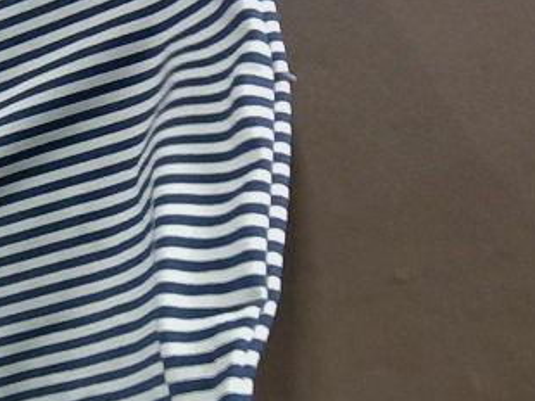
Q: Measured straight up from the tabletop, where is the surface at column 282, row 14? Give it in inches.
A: approximately 0.0 inches
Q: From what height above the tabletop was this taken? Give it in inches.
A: approximately 9.6 inches
